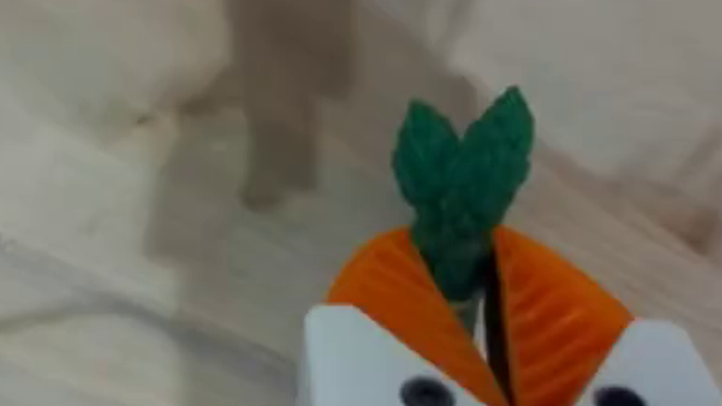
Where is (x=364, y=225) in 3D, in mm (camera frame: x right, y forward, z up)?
(1, 268, -9)

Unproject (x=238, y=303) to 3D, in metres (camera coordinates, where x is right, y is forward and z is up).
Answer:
(-0.049, 0.267, -0.040)

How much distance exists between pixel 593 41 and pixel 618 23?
0.011 metres

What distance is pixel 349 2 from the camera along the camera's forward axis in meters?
0.233

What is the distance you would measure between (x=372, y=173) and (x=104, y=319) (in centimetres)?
11.8

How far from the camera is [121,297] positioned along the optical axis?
0.251m

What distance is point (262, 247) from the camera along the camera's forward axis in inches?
10.24

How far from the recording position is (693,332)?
1.123 feet

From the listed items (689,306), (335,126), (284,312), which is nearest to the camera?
(335,126)

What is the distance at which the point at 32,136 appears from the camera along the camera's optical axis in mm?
219

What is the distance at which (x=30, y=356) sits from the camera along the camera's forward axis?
0.817 ft

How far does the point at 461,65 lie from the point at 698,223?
14.0cm

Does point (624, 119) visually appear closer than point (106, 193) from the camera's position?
No

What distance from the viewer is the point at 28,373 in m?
0.251

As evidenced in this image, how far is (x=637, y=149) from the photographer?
29.2 centimetres

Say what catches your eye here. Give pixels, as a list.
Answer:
- vegetable (463, 177)

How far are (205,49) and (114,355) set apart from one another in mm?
126

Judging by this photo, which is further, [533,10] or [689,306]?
[689,306]
